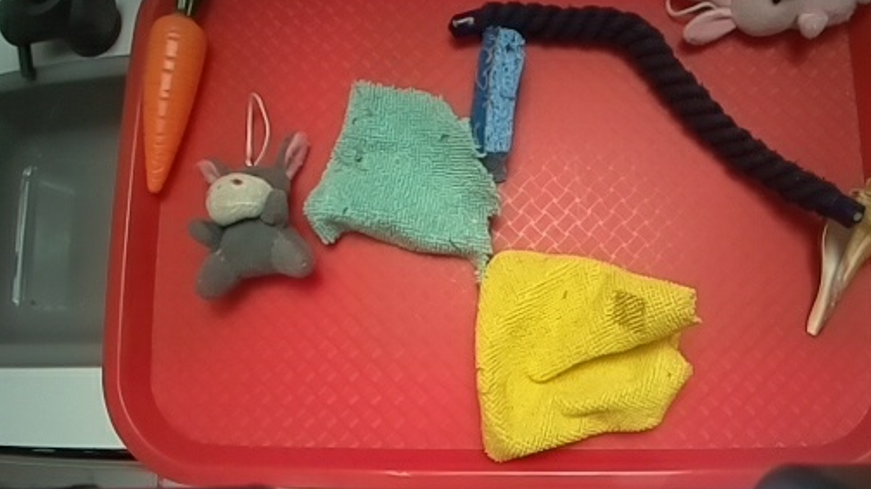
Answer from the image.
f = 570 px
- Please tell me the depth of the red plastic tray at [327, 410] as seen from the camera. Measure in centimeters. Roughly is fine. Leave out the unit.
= 29
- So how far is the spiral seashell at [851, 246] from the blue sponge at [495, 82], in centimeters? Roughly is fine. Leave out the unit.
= 20
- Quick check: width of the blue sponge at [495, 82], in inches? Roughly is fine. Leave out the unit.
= 1
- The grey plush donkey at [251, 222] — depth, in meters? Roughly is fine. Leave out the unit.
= 0.28
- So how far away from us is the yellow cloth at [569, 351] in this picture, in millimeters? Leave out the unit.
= 269
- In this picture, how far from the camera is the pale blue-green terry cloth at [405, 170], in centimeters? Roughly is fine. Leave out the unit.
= 29
